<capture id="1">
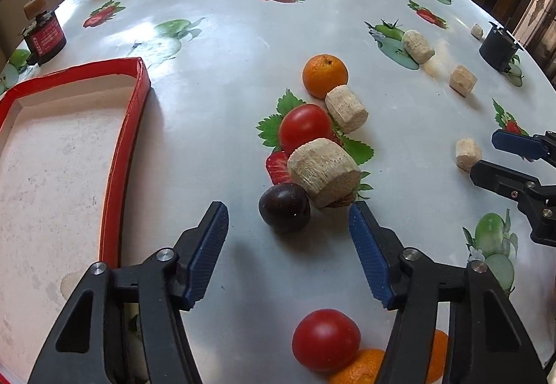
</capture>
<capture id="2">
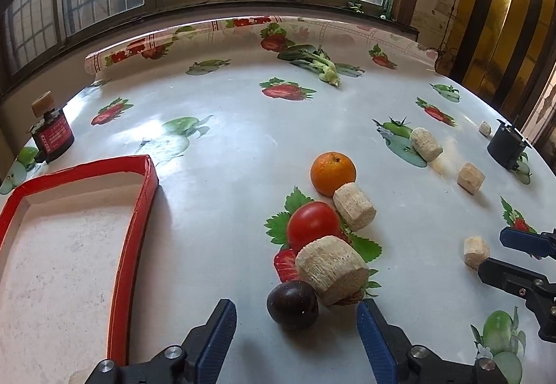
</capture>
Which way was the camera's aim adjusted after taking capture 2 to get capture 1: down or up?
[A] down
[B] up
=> A
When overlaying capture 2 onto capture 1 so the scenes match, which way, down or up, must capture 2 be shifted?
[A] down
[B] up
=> B
